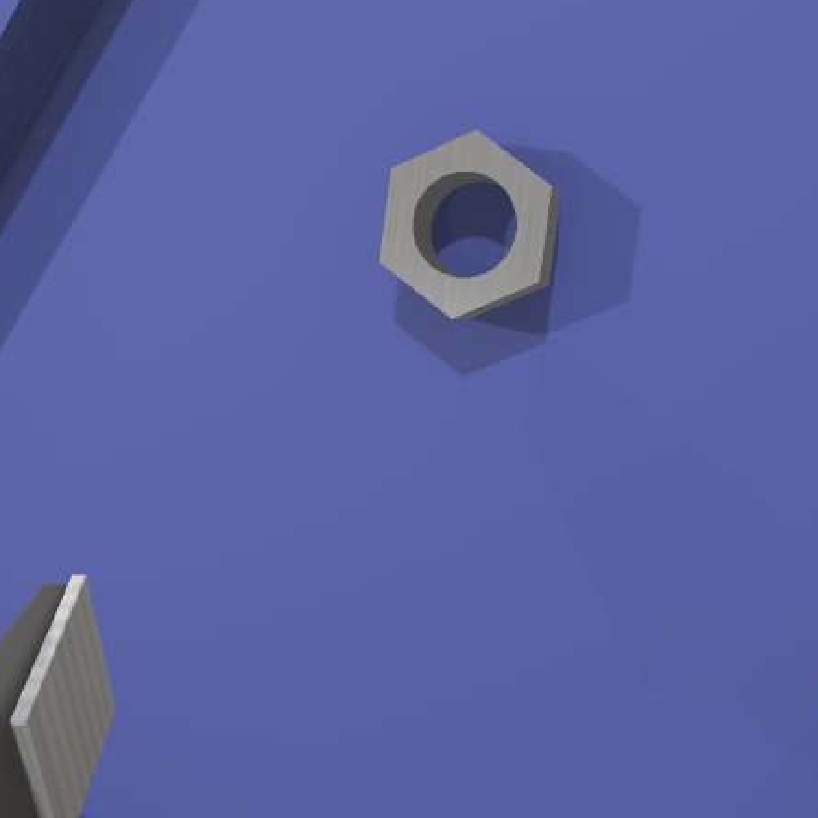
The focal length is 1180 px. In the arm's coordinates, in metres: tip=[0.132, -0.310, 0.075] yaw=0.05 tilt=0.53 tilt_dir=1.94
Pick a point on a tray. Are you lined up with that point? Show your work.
Tray: pixel (567, 471)
Going straight down, the gripper lands at: (580, 481)
Gap right in the picture ≈ -0.002 m
Gap up in the picture ≈ 0.001 m
Picture right, in the arm's axes = (cos(yaw), sin(yaw)) = (cos(0.05), sin(0.05)) = (0.999, 0.050)
Picture up, in the arm's axes = (-sin(yaw), cos(yaw)) = (-0.050, 0.999)
Move = gap right × picture right + gap up × picture up = -0.002 × (0.999, 0.050) + 0.001 × (-0.050, 0.999) = (-0.002, 0.001) m
Target = tip + move = (0.132, -0.310) + (-0.002, 0.001) = (0.130, -0.309) m
Length of the move = √((-0.002)² + 0.001²) = 0.002 m
Lined up (within 0.02 m)? 0.002 < 0.02, so yes
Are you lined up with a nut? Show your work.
Nut: pixel (421, 204)
Going straight down, the gripper lands at: (580, 481)
Gap right in the picture ≈ -0.024 m
Gap up in the picture ≈ 0.045 m
Picture right, in the arm's axes = (cos(yaw), sin(yaw)) = (cos(0.05), sin(0.05)) = (0.999, 0.050)
Picture up, in the arm's axes = (-sin(yaw), cos(yaw)) = (-0.050, 0.999)
Move = gap right × picture right + gap up × picture up = -0.024 × (0.999, 0.050) + 0.045 × (-0.050, 0.999) = (-0.026, 0.044) m
Target = tip + move = (0.132, -0.310) + (-0.026, 0.044) = (0.106, -0.266) m
Length of the move = √((-0.026)² + 0.044²) = 0.051 m
Lined up (within 0.02 m)? 0.051 ≥ 0.02, so no
